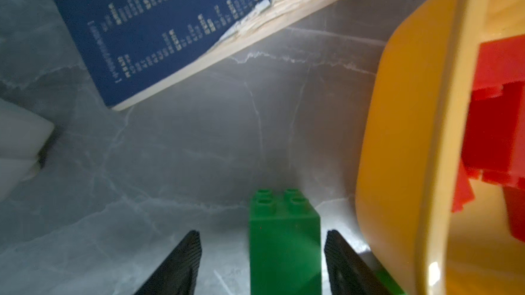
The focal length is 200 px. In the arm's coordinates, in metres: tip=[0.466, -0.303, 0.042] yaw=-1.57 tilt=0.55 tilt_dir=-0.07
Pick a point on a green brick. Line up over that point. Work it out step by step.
Green brick: at (284, 245)
Going straight down, the gripper lands at: (266, 242)
Gap right in the picture ≈ 0.008 m
Gap up in the picture ≈ 0.003 m
Picture right, in the arm's axes = (cos(yaw), sin(yaw)) = (cos(-1.57), sin(-1.57)) = (0.001, -1.000)
Picture up, in the arm's axes = (-sin(yaw), cos(yaw)) = (1.000, 0.001)
Move = gap right × picture right + gap up × picture up = 0.008 × (0.001, -1.000) + 0.003 × (1.000, 0.001) = (0.003, -0.008) m
New position = tip + move = (0.466, -0.303) + (0.003, -0.008) = (0.469, -0.311) m
Distance to move = √(0.003² + (-0.008)²) = 0.009 m
Already lined up (within 0.02 m)? 0.009 < 0.02, so yes
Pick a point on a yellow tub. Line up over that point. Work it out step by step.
Yellow tub: at (401, 133)
Going straight down, the gripper lands at: (266, 242)
Gap right in the picture ≈ 0.053 m
Gap up in the picture ≈ 0.047 m
Picture right, in the arm's axes = (cos(yaw), sin(yaw)) = (cos(-1.57), sin(-1.57)) = (0.001, -1.000)
Picture up, in the arm's axes = (-sin(yaw), cos(yaw)) = (1.000, 0.001)
Move = gap right × picture right + gap up × picture up = 0.053 × (0.001, -1.000) + 0.047 × (1.000, 0.001) = (0.047, -0.053) m
New position = tip + move = (0.466, -0.303) + (0.047, -0.053) = (0.513, -0.356) m
Distance to move = √(0.047² + (-0.053)²) = 0.071 m
Already lined up (within 0.02 m)? 0.071 ≥ 0.02, so no
